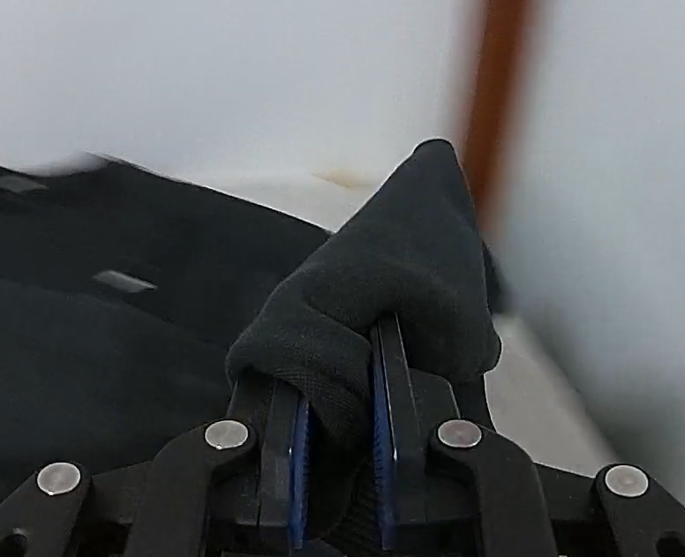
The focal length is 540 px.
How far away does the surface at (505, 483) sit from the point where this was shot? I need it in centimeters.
Somewhere near 6.8 cm.
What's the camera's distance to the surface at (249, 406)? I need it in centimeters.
Approximately 9.0 cm.
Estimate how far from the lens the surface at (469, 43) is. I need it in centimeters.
About 51.0 cm.
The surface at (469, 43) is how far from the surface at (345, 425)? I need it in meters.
0.509 m
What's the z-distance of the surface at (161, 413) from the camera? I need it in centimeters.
Approximately 27.0 cm.
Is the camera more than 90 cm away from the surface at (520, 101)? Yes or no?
No
